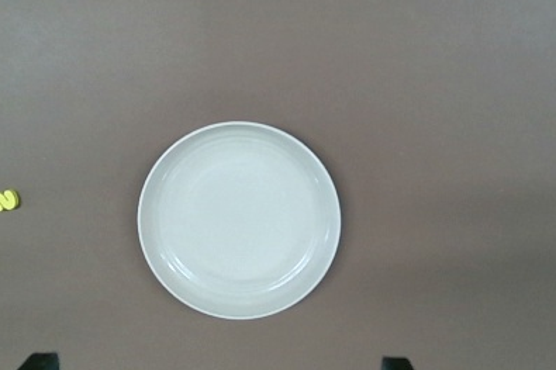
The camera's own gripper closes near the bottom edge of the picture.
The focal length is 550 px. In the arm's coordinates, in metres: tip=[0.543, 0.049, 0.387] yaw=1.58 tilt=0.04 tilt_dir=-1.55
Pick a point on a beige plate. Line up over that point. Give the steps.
Beige plate: pixel (241, 220)
Spot straight below the gripper: (261, 186)
Gap right in the picture ≈ -0.020 m
Gap up in the picture ≈ -0.035 m
Picture right, in the arm's axes = (cos(yaw), sin(yaw)) = (cos(1.58), sin(1.58)) = (-0.009, 1.000)
Picture up, in the arm's axes = (-sin(yaw), cos(yaw)) = (-1.000, -0.009)
Move = gap right · picture right + gap up · picture up = -0.020 · (-0.009, 1.000) + (-0.035) · (-1.000, -0.009) = (0.035, -0.020) m
Goal = tip + move = (0.543, 0.049) + (0.035, -0.020) = (0.578, 0.029) m
Distance to move = √(0.035² + (-0.020)²) = 0.040 m
Lined up before the move (within 0.02 m)? 0.040 ≥ 0.02, so no
